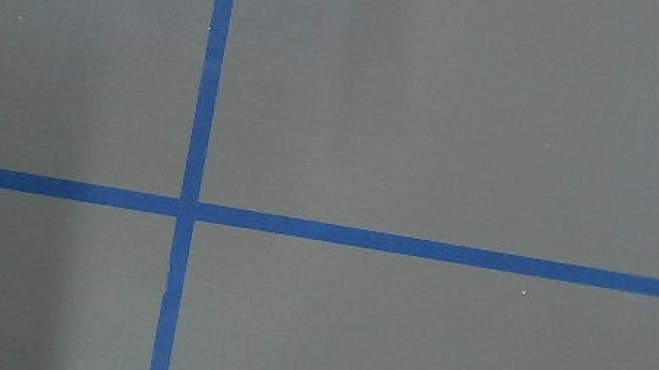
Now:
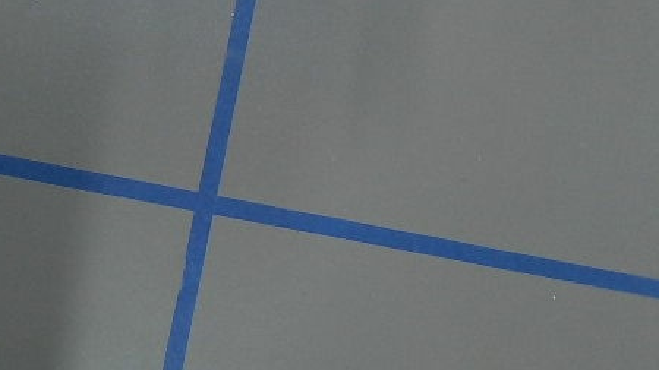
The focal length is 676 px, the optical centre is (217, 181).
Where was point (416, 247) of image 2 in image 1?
[391, 247]
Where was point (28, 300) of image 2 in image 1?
[18, 306]
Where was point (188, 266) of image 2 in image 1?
[171, 270]
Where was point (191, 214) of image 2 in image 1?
[173, 220]
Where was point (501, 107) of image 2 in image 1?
[469, 111]
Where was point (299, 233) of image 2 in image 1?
[278, 236]
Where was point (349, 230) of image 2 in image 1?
[325, 232]
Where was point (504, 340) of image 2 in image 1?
[478, 334]
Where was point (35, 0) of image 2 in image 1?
[20, 19]
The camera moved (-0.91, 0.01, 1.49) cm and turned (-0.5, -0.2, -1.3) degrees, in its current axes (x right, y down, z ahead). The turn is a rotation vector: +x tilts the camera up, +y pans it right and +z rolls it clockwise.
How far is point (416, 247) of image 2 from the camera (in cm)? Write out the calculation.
Same point in image 1: (391, 247)
Lens distortion: small
Without the rotation = (391, 247) rotated by (0.5, 0.2, 1.3) degrees = (392, 245)
Parallax in x = 392 - 416 = -24 px
Pixels from centre = 392 - 217 = 175 px
Depth = (focal length * move right - pixels from centre * move ahead) / parallax = (676 * (-0.91) - 175 * 1.49) / (-24) = (-615.16 - 260.75) / (-24) = -875.91 / (-24) = 36.5 cm
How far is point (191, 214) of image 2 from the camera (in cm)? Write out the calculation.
Same point in image 1: (173, 220)
Lens distortion: small
Without the rotation = (173, 220) rotated by (0.5, 0.2, 1.3) degrees = (175, 213)
Parallax in x = 175 - 191 = -16 px
Pixels from centre = 175 - 217 = -42 px
Depth = (focal length * move right - pixels from centre * move ahead) / parallax = (676 * (-0.91) - (-42) * 1.49) / (-16) = (-615.16 - (-62.58)) / (-16) = -552.58 / (-16) = 34.5 cm
